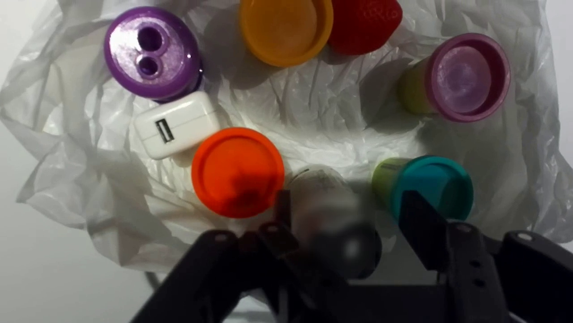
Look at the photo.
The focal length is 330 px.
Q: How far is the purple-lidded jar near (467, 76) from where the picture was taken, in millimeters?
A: The camera is 196 millimeters from the purple-lidded jar near (467, 76).
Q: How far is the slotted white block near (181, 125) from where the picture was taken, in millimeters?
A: The camera is 182 millimeters from the slotted white block near (181, 125).
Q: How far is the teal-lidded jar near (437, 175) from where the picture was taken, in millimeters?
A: The camera is 200 millimeters from the teal-lidded jar near (437, 175).
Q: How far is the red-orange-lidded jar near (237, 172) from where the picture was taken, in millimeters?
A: The camera is 185 millimeters from the red-orange-lidded jar near (237, 172).
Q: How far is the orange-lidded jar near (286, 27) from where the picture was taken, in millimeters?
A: The camera is 177 millimeters from the orange-lidded jar near (286, 27).
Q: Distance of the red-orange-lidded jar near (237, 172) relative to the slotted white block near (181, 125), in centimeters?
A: Looks like 4.0 centimeters.
